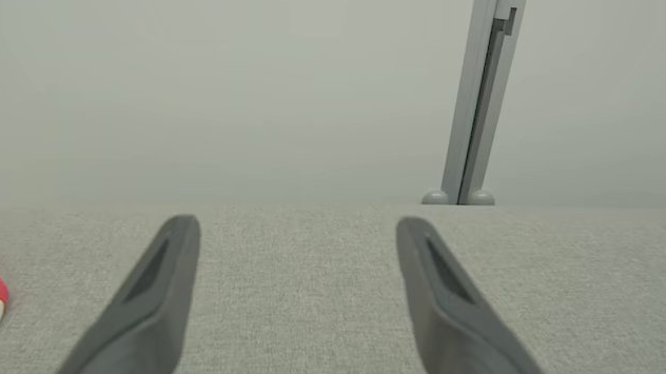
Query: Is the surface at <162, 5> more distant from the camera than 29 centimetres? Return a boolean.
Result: true
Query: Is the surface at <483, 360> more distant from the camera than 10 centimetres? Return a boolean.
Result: false
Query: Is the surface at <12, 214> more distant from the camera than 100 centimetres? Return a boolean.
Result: false
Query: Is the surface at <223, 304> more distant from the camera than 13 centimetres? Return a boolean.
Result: true
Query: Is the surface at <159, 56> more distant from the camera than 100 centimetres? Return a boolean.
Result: false
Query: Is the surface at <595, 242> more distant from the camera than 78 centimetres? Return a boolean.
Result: false
